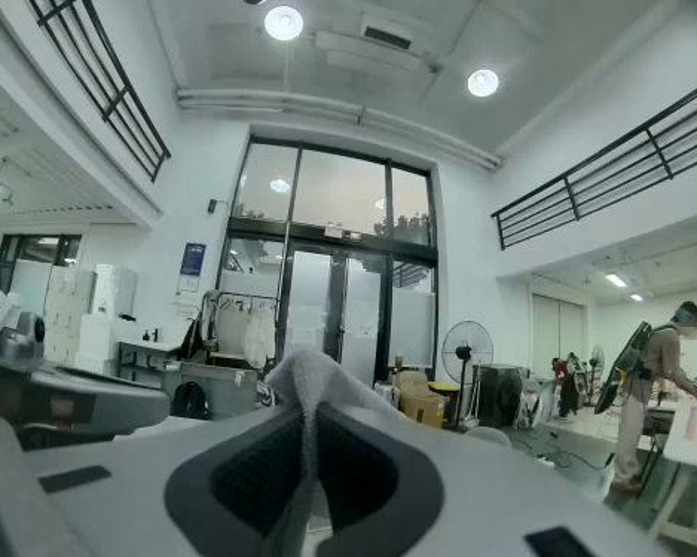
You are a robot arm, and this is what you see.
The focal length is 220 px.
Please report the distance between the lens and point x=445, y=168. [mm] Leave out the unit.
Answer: 4233
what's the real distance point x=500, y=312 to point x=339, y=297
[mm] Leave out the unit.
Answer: 2896
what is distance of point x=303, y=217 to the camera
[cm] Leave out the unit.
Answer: 344.8
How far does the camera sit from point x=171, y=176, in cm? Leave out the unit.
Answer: 264.1
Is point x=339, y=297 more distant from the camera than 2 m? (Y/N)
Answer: Y
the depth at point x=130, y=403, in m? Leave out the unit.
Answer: 0.093
